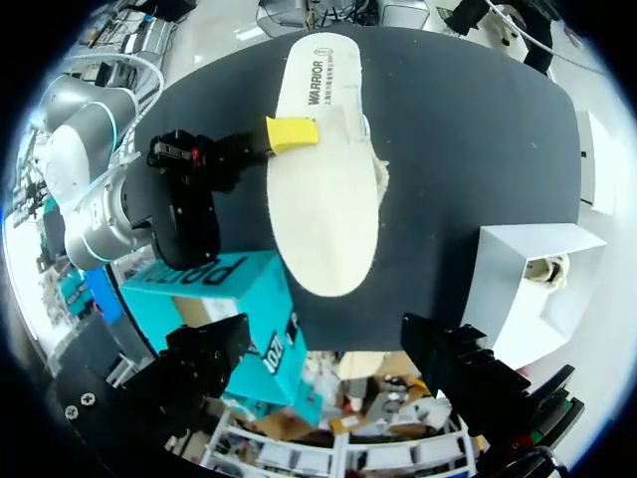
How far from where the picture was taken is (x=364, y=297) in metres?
0.399

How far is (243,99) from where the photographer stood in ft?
0.926

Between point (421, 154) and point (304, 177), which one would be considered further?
point (421, 154)

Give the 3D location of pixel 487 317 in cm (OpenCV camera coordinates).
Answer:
(28.7, 12.7, 28.3)

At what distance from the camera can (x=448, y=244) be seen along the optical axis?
1.103 feet

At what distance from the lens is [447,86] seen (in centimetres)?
23.0

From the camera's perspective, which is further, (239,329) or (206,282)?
(206,282)

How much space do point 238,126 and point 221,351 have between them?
363 millimetres

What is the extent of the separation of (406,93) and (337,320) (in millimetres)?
450

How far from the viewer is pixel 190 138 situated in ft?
0.392

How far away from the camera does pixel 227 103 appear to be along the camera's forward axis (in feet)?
0.939

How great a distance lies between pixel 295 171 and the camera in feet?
0.494

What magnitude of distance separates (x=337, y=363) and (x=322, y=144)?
143.8cm

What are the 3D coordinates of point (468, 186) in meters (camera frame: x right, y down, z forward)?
(0.241, -0.103, 0.292)

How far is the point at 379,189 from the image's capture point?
22.6 centimetres

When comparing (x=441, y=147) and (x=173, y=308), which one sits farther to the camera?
(x=173, y=308)

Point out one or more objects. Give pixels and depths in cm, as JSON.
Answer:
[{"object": "insole", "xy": [328, 169], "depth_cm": 14.9}]

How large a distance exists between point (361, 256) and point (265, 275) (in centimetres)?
20.8
